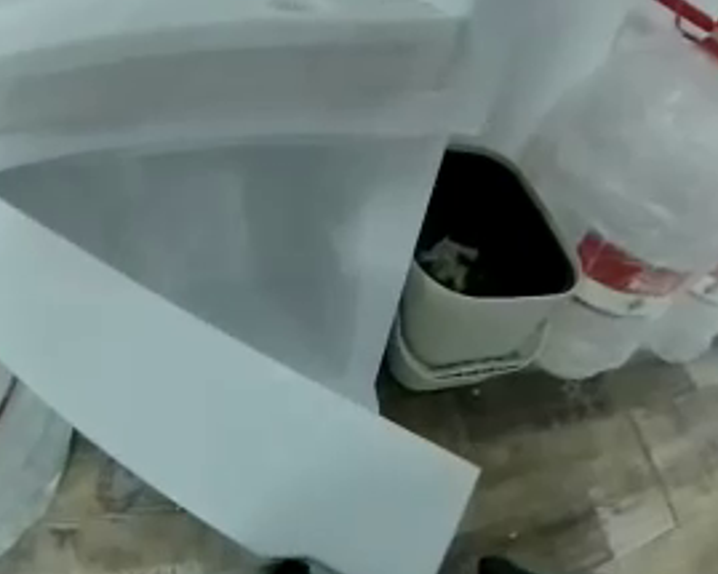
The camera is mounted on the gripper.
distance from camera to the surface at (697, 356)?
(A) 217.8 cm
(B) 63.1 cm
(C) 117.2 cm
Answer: B
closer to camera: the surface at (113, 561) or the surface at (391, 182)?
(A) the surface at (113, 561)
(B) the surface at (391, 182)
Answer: B
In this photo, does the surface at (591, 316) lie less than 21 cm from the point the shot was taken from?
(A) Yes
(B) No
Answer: B
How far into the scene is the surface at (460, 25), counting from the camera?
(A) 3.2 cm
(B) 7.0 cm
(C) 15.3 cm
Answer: C
